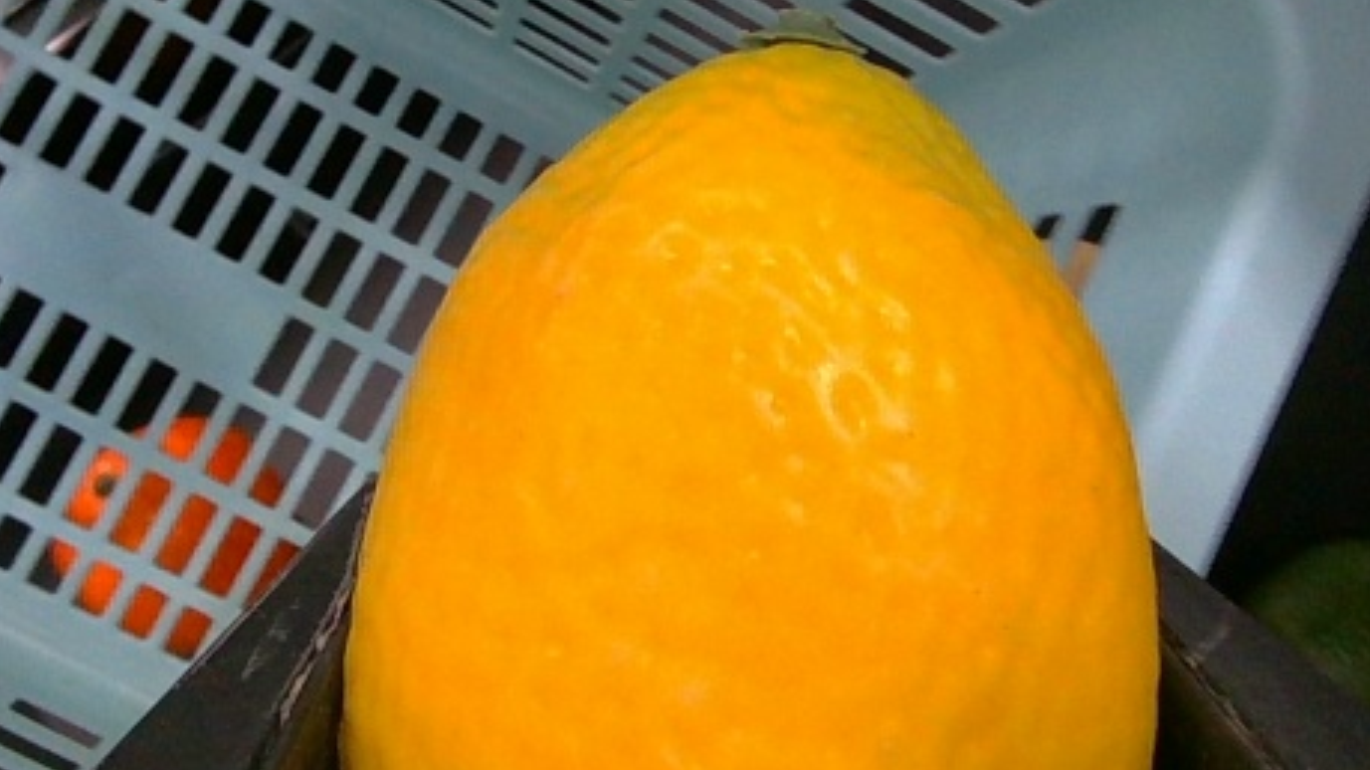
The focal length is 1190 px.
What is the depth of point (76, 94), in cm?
32.9
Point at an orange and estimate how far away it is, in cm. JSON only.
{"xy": [753, 628], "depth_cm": 6.2}
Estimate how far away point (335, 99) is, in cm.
33.4
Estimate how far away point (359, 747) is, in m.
0.07
